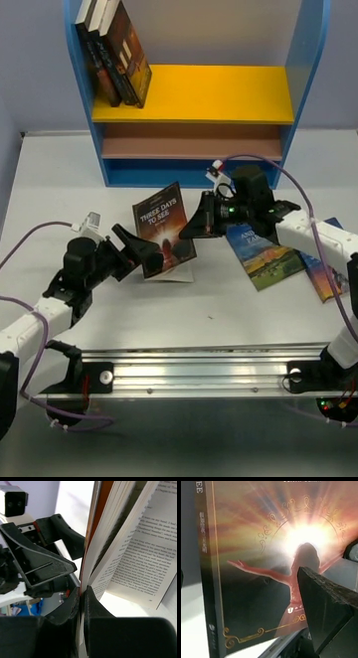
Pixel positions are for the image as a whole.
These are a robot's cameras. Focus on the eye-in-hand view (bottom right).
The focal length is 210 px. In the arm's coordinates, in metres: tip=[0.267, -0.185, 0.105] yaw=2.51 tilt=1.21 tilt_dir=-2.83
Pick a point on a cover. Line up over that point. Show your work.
Cover: pixel (289, 522)
Spot straight below the gripper: (239, 570)
Offset right in the image: about 0.021 m
Offset up in the image: about 0.034 m
Image right, in the arm's axes = (cos(yaw), sin(yaw)) = (cos(2.51), sin(2.51)) = (-0.807, 0.590)
Image up, in the arm's axes = (-sin(yaw), cos(yaw)) = (-0.590, -0.807)
Move = offset right * image right + offset up * image up = 0.021 * (-0.807, 0.590) + 0.034 * (-0.590, -0.807) = (-0.037, -0.015) m
Target = tip + move = (0.267, -0.185) + (-0.037, -0.015) = (0.230, -0.200) m
Length of the move = sqrt((-0.037)^2 + (-0.015)^2) = 0.040 m
Already lined up (within 0.02 m)? 0.040 >= 0.02, so no
